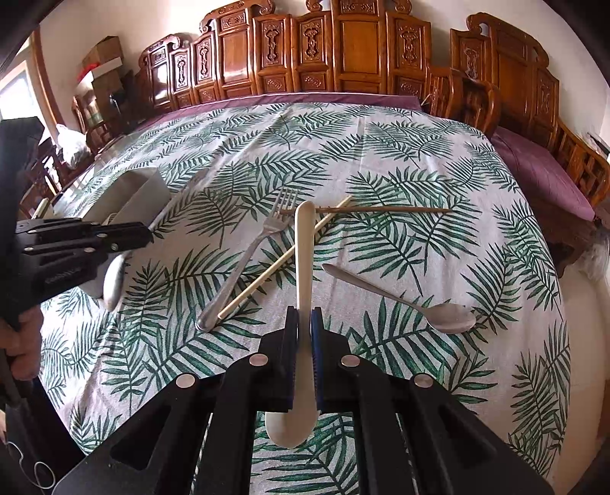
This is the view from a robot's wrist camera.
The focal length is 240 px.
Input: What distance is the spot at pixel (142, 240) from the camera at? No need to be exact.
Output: 6 inches or so.
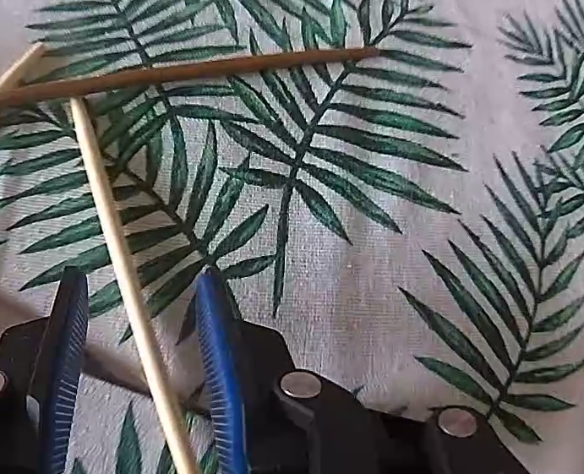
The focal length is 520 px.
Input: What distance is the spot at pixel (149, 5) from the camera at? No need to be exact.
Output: 7 inches or so.
